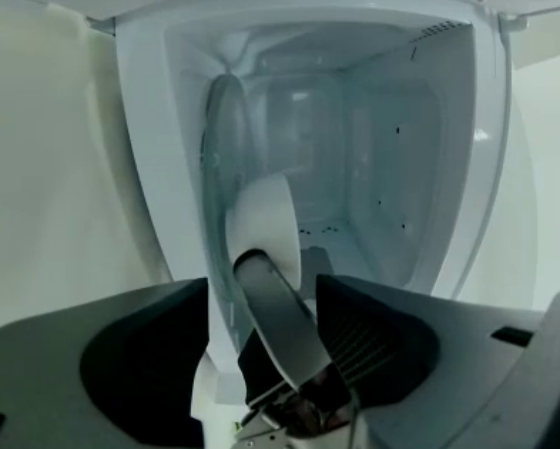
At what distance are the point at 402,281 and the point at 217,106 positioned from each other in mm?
254

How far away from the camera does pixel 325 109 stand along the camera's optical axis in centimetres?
32.8

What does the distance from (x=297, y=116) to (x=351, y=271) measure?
264 millimetres

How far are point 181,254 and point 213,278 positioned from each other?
3.0 cm

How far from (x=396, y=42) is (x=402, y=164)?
0.399 feet

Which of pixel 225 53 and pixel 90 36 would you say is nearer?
pixel 90 36

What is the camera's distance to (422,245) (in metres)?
0.180

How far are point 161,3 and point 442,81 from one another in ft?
0.576

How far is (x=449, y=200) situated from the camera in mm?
133

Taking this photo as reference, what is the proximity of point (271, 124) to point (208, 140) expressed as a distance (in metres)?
0.243

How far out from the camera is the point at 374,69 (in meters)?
0.196

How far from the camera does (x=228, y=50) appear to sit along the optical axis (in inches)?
5.78

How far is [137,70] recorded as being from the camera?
3.02 inches

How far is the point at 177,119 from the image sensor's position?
9.5 cm

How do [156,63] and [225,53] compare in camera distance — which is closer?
[156,63]

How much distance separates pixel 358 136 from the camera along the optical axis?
0.303m

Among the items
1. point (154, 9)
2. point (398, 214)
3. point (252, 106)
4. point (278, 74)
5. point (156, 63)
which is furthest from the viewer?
point (252, 106)

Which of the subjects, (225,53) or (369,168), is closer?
(225,53)

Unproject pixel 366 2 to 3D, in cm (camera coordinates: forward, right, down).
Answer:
(6.3, 4.4, -10.1)

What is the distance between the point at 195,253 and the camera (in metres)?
0.138

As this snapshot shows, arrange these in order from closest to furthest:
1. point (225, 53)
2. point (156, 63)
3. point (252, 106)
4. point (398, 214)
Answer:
point (156, 63) < point (225, 53) < point (398, 214) < point (252, 106)

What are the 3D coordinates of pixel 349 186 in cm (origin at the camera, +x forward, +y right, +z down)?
(37.3, 12.6, -6.6)

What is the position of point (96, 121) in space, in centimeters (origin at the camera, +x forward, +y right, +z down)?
(8.3, -10.0, -5.0)
